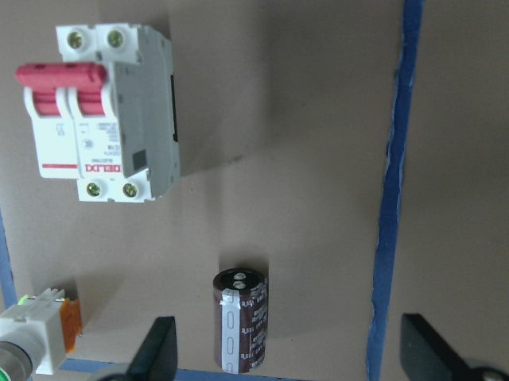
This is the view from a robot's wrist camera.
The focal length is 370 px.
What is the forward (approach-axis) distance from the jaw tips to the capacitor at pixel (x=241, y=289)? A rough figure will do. Looks like 4 centimeters.
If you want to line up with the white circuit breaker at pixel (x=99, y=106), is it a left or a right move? Should be left.
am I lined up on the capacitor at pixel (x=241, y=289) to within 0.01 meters no
